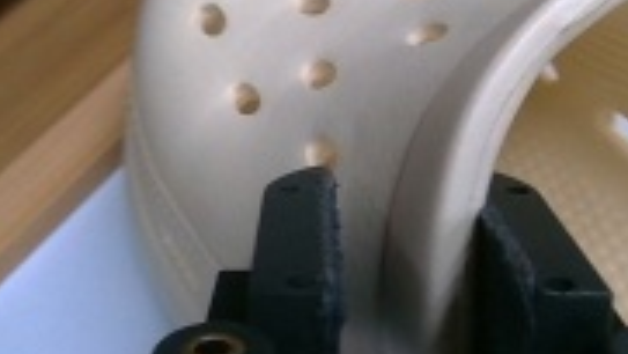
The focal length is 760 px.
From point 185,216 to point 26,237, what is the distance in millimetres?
82

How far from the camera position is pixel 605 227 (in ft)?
0.558

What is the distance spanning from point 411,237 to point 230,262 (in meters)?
0.040

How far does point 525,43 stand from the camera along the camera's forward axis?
0.306ft

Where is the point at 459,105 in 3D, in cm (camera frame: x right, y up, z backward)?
(1.8, 0.9, -9.3)

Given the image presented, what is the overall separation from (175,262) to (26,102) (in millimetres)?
99

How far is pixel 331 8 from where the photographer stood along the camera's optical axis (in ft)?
0.476

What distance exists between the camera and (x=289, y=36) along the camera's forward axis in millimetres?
145

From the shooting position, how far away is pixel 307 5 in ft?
0.505

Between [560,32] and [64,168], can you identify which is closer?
[560,32]

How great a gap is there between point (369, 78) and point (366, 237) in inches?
1.33

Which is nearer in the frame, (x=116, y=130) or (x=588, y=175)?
(x=588, y=175)

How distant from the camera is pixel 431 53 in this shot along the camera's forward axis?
0.120 m

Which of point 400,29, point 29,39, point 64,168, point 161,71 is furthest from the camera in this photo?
point 29,39

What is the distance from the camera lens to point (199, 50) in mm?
152

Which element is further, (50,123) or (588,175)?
(50,123)

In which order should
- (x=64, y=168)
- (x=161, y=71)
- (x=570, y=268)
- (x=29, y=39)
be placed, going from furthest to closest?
(x=29, y=39) → (x=64, y=168) → (x=161, y=71) → (x=570, y=268)

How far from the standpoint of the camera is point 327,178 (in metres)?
0.103

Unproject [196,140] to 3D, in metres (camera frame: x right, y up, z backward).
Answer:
(-0.022, 0.007, -0.140)

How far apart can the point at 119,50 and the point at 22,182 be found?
0.053m

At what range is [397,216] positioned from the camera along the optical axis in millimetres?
96

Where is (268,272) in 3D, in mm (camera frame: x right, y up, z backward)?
(-5, -10, -79)

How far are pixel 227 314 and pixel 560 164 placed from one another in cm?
11.8
